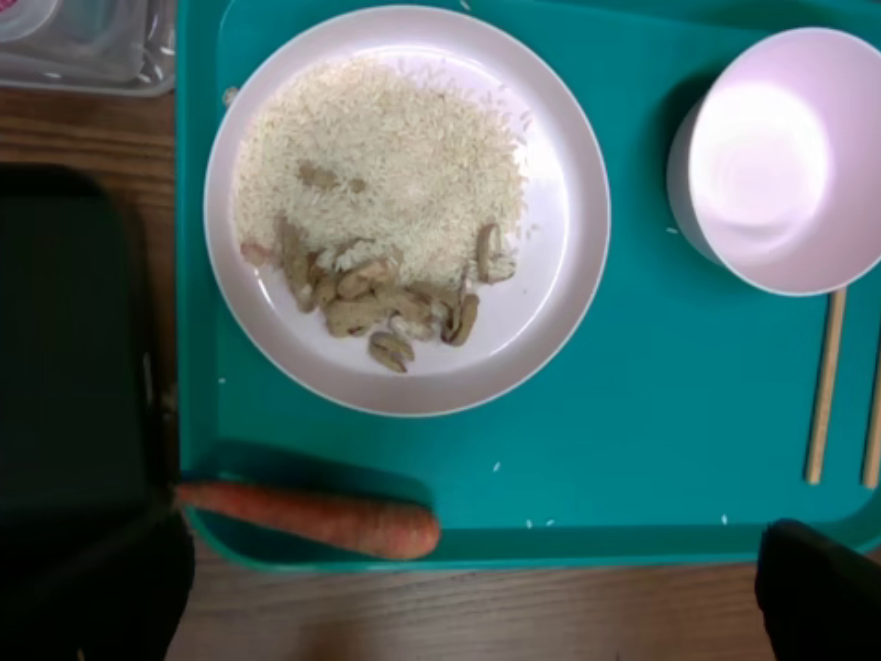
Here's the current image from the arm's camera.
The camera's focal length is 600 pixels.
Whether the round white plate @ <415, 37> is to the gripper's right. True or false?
false
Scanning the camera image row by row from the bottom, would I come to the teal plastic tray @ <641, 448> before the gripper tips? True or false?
false
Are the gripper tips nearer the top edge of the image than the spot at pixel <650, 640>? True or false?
true
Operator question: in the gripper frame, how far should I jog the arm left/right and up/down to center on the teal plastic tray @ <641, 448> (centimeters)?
right 9.1 cm, down 13.1 cm
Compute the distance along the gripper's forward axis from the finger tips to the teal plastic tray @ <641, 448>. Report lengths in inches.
7.8 in
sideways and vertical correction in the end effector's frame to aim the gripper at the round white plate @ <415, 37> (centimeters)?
left 2.8 cm, up 7.4 cm
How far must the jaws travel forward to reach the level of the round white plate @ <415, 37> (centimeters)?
22.8 cm
